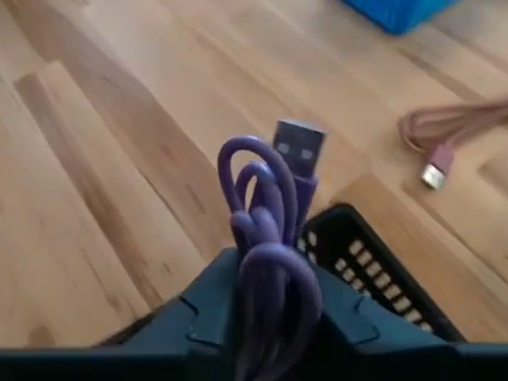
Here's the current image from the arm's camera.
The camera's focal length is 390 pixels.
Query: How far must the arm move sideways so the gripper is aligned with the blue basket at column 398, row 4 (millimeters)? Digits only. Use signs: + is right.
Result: 121
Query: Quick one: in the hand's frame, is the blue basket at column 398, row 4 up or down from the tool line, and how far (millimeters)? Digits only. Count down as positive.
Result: -90
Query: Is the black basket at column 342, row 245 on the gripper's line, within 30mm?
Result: no
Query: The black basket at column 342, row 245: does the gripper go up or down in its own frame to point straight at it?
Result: down
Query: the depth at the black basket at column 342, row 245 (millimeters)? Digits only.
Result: 208
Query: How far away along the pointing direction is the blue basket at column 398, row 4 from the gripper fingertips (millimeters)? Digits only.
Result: 231
